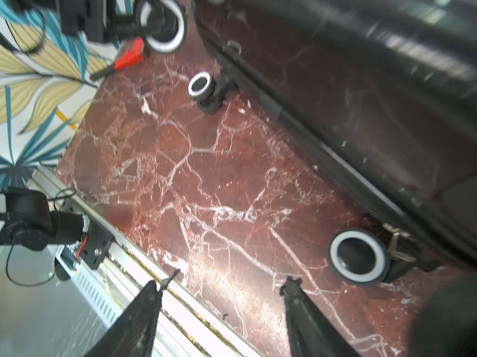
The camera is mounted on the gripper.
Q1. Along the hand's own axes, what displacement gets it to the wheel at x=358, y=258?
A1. 13.9cm to the right / 7.1cm down / 8.5cm forward

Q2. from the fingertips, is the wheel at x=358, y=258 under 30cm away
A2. yes

